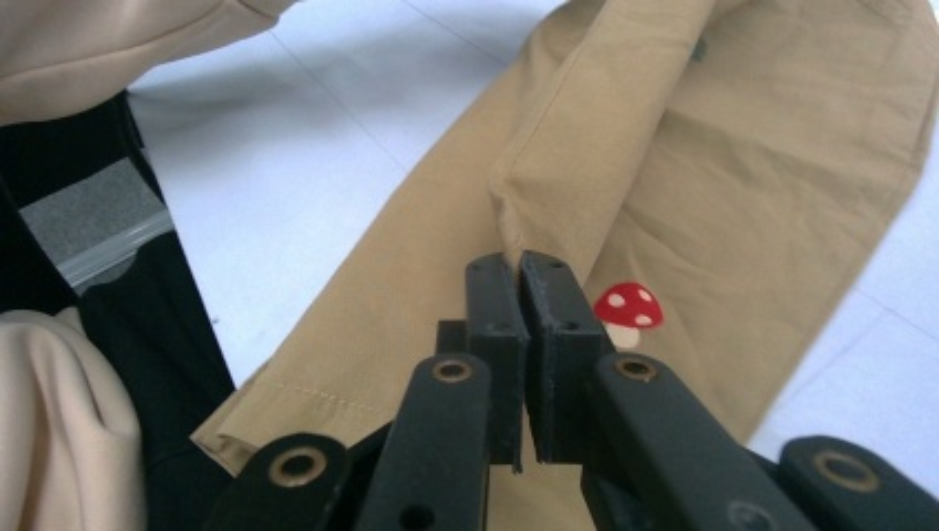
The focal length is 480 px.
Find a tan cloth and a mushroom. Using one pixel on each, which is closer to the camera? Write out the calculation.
Tan cloth: at (69, 430), depth ≈ 23.5 cm
Mushroom: at (627, 308), depth ≈ 17.7 cm
Compare the depths: 17.7 < 23.5
Answer: mushroom
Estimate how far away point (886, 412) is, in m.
0.147
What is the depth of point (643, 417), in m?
0.060
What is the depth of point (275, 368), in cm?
17.7
